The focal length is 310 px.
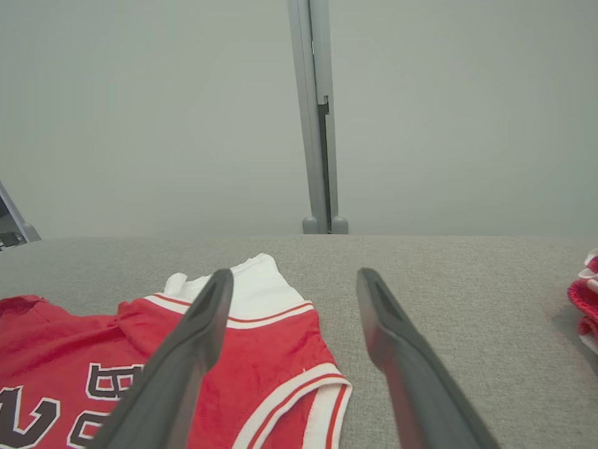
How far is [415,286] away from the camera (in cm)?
29.8

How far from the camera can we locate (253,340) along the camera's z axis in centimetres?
24.3

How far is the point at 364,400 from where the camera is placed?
19.7 centimetres

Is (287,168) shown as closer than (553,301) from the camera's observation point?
No

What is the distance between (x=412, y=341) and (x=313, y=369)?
0.15 m

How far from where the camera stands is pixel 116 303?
31.8cm

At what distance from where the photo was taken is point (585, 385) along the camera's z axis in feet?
0.63

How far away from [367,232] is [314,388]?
578 millimetres

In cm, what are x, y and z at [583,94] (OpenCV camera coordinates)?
(48.9, -22.3, 53.7)

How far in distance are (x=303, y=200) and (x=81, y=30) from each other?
24.06 inches

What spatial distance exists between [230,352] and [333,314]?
9.5cm

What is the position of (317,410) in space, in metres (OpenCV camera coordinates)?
(0.012, 0.121, 0.189)

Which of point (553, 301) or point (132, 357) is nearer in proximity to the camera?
point (132, 357)

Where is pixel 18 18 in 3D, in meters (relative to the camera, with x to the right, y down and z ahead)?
(-0.637, -0.470, 0.675)

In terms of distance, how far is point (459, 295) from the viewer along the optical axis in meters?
0.28

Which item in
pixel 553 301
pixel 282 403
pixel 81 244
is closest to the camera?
pixel 282 403

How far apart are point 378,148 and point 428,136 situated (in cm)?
9.7

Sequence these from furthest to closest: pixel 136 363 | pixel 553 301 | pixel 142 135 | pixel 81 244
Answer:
1. pixel 142 135
2. pixel 81 244
3. pixel 553 301
4. pixel 136 363

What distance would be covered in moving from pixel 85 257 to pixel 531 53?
0.79m

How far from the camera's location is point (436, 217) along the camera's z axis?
696 mm

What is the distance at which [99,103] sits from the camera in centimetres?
73.7

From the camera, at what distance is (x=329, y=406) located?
0.19m

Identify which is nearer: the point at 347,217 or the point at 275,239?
the point at 275,239
